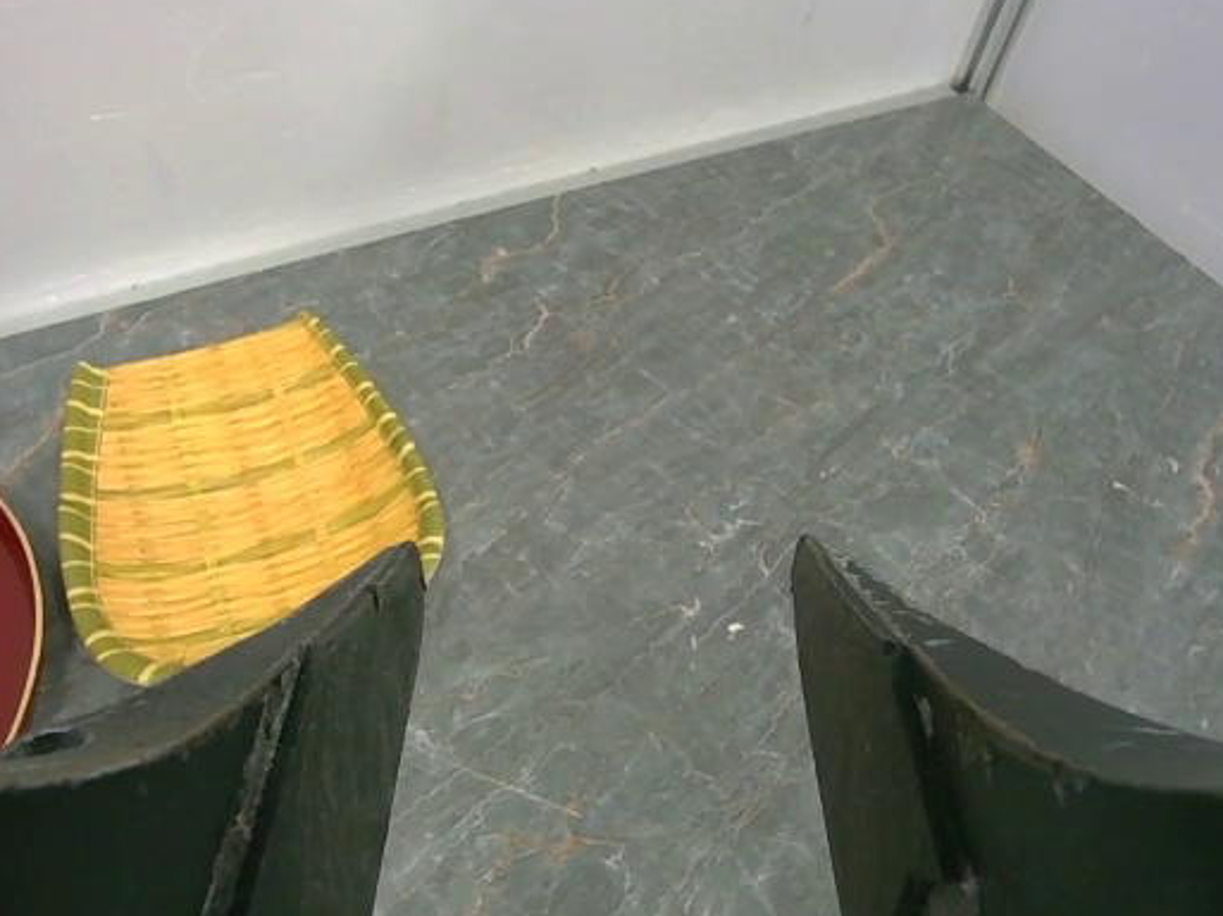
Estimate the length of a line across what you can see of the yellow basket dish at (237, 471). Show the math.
Real span ~ 16.6 cm
Edge pixels: (61, 544), (397, 417)
Span in the image = sqrt((397 - 61)**2 + (544 - 417)**2) = 359 px
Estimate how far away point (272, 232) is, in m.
0.617
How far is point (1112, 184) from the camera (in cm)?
78.8
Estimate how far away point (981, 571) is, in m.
0.513
